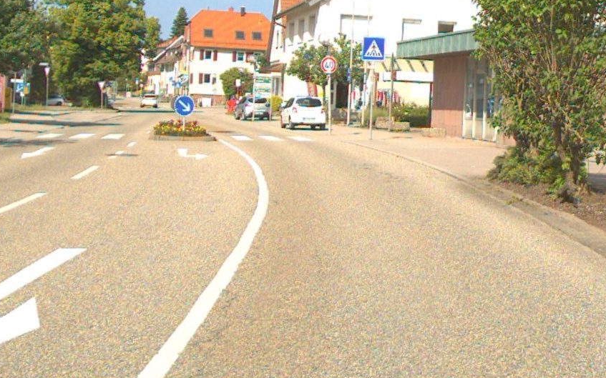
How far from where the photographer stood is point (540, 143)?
17707 millimetres

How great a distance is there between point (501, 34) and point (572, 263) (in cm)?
786

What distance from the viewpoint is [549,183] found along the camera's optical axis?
1731 centimetres

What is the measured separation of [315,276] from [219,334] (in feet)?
7.58

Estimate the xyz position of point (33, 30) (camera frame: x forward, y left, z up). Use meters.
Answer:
(50.09, 11.23, 6.39)

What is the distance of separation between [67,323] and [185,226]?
531 cm

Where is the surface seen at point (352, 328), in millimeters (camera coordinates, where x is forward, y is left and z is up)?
(7547, -324, -852)

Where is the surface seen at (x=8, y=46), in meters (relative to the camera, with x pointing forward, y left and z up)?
(49.02, 11.96, 5.63)

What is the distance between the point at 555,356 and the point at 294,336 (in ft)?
5.24

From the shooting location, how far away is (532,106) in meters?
17.6

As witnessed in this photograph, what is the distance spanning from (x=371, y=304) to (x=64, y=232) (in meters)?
4.90

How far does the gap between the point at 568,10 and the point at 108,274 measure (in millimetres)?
7930

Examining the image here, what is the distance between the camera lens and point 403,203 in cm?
1592

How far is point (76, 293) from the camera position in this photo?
881cm

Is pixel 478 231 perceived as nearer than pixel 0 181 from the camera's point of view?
Yes

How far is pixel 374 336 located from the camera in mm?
7226

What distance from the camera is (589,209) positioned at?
1403cm

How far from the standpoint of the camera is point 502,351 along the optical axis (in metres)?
6.77

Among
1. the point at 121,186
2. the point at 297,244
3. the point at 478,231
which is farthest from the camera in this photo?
the point at 121,186

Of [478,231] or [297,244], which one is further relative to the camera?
[478,231]

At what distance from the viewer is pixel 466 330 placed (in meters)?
7.43

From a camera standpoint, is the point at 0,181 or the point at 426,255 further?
the point at 0,181

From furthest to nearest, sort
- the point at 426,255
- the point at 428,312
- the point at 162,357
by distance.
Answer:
the point at 426,255
the point at 428,312
the point at 162,357
